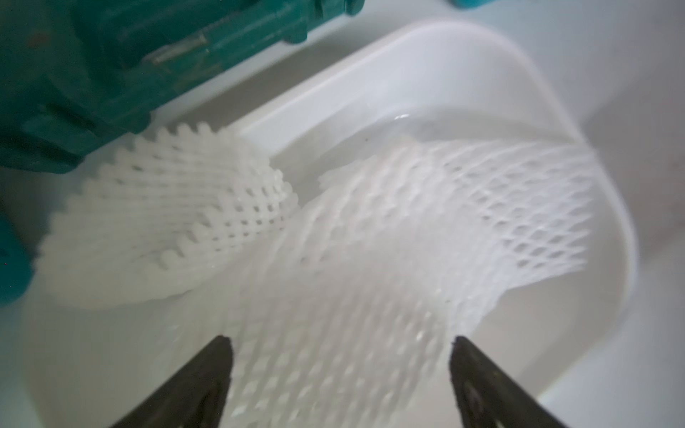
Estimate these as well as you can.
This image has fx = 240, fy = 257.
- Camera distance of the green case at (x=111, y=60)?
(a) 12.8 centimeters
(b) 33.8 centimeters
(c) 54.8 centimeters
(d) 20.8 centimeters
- a
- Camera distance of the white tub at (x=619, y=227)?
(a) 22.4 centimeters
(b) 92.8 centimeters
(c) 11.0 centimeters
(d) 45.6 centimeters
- c
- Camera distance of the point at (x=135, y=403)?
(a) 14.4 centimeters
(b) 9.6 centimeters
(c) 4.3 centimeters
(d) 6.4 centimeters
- a
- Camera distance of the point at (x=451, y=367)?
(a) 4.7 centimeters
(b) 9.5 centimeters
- b
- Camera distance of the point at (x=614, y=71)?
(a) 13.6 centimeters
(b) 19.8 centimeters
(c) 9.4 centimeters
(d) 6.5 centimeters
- b
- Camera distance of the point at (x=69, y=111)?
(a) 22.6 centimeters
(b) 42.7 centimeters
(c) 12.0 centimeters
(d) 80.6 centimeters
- c
